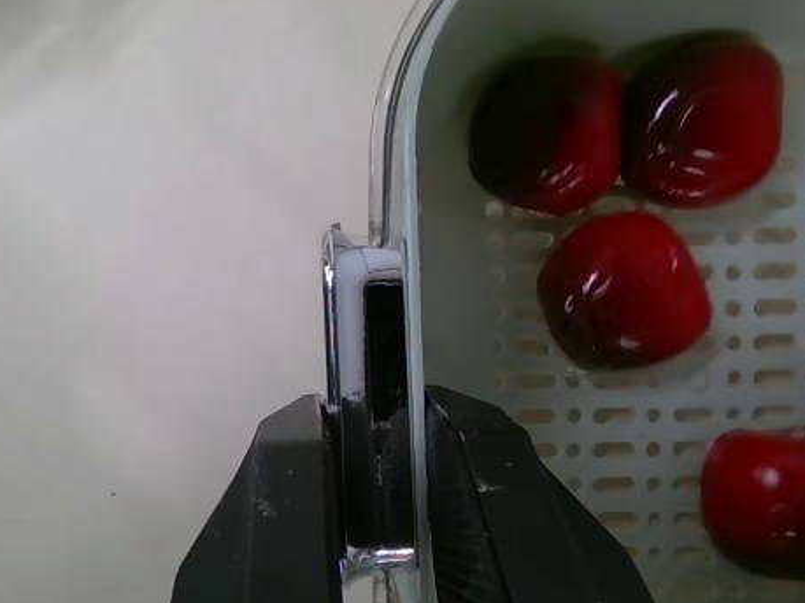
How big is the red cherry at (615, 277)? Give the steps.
Physical span ≈ 3.2 cm
Edges: (593, 221), (650, 364)
Span in pixels = sqrt((650 - 593)^2 + (364 - 221)^2) = 154 px
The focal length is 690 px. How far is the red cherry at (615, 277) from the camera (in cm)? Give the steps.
Distance = focal length * physical span / span in pixels = 690 * 3.2 / 154 = 14.3 cm
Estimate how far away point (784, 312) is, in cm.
15.3
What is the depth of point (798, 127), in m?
0.145
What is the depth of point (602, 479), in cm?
15.5
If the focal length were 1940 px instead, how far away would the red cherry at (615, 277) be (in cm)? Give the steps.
Distance = focal length * physical span / span in pixels = 1940 * 3.2 / 154 = 40.3 cm
